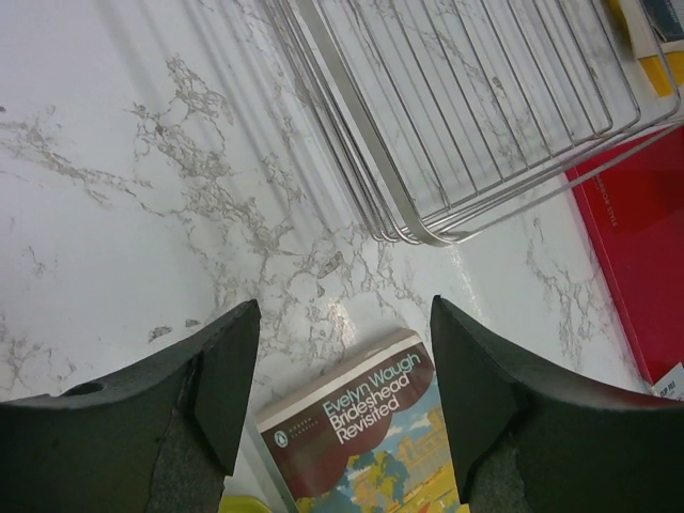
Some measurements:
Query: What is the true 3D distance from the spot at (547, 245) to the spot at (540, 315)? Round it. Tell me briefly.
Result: Straight line: 7 cm.
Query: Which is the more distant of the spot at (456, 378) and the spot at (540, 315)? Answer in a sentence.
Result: The more distant is the spot at (540, 315).
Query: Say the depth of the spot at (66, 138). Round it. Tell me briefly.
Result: Estimated at 27 cm.
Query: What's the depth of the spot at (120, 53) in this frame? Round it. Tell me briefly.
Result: About 29 cm.
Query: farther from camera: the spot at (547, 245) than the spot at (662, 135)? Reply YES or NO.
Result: NO
